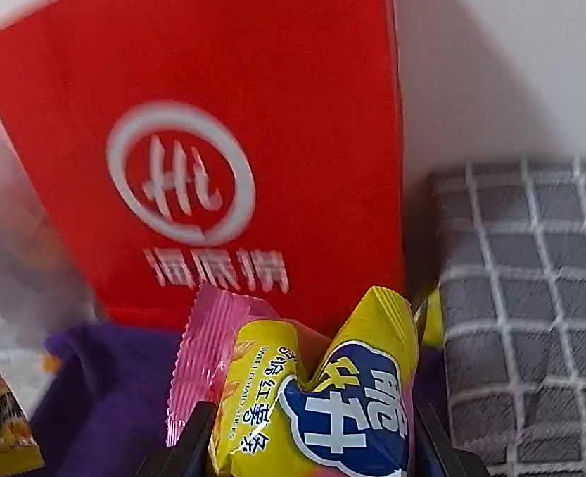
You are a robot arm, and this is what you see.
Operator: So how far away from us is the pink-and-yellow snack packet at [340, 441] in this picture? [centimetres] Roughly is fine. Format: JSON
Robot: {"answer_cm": 8}
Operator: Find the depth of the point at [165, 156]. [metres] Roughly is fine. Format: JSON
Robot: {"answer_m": 0.21}
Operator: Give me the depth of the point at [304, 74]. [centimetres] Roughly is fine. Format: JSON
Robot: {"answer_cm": 18}
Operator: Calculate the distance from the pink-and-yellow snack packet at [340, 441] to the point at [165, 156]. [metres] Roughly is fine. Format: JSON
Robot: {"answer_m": 0.17}
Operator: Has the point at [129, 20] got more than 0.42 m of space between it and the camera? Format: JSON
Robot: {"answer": false}
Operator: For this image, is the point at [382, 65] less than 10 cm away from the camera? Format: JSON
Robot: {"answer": false}
